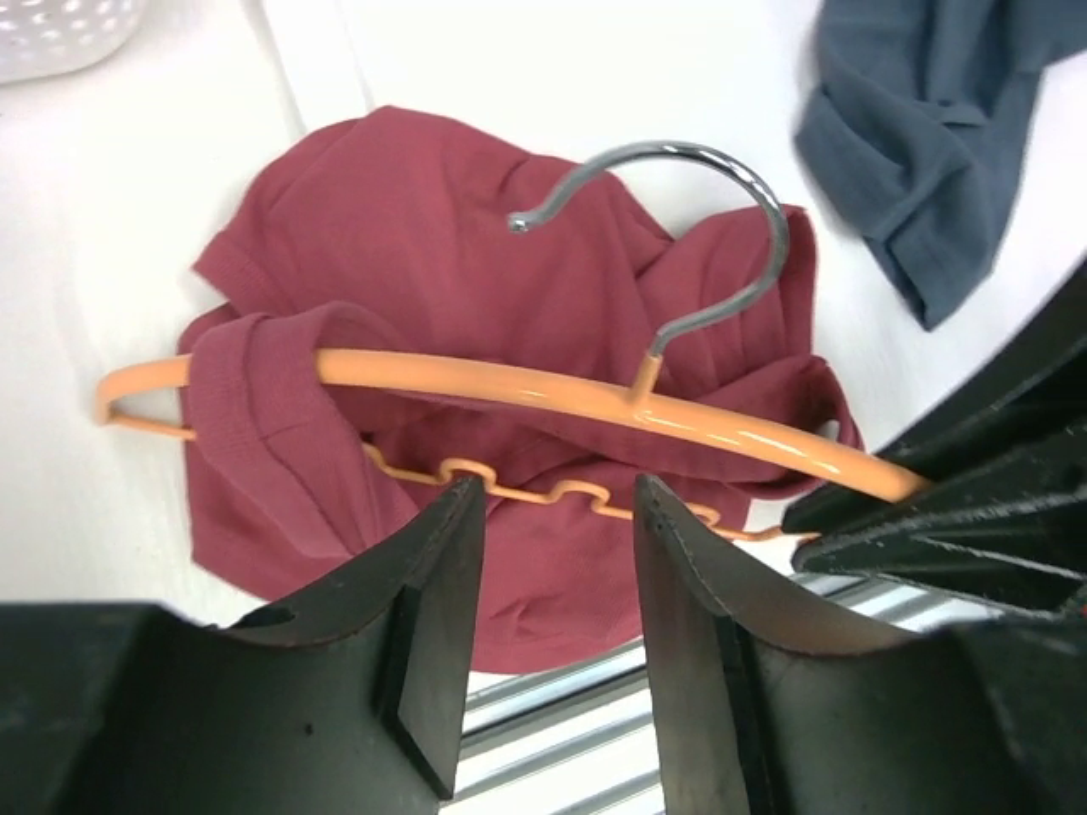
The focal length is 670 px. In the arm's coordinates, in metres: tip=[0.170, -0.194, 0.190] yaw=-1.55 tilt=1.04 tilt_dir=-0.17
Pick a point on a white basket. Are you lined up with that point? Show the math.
White basket: at (51, 38)
Where the gripper would land if lowered straight down: (448, 497)
Gap right in the picture ≈ -0.165 m
Gap up in the picture ≈ 0.177 m
Picture right, in the arm's axes = (cos(yaw), sin(yaw)) = (cos(-1.55), sin(-1.55)) = (0.021, -1.000)
Picture up, in the arm's axes = (-sin(yaw), cos(yaw)) = (1.000, 0.021)
Move = gap right × picture right + gap up × picture up = -0.165 × (0.021, -1.000) + 0.177 × (1.000, 0.021) = (0.174, 0.169) m
Target = tip + move = (0.170, -0.194) + (0.174, 0.169) = (0.344, -0.025) m
Distance to move = √(0.174² + 0.169²) = 0.243 m
Lined up (within 0.02 m)? 0.243 ≥ 0.02, so no
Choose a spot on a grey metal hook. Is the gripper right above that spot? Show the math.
Grey metal hook: at (688, 151)
Where the gripper would land if lowered straight down: (448, 497)
Gap right in the picture ≈ 0.128 m
Gap up in the picture ≈ 0.192 m
Picture right, in the arm's axes = (cos(yaw), sin(yaw)) = (cos(-1.55), sin(-1.55)) = (0.021, -1.000)
Picture up, in the arm's axes = (-sin(yaw), cos(yaw)) = (1.000, 0.021)
Move = gap right × picture right + gap up × picture up = 0.128 × (0.021, -1.000) + 0.192 × (1.000, 0.021) = (0.195, -0.124) m
Target = tip + move = (0.170, -0.194) + (0.195, -0.124) = (0.365, -0.318) m
Distance to move = √(0.195² + (-0.124)²) = 0.231 m
Lined up (within 0.02 m)? 0.231 ≥ 0.02, so no
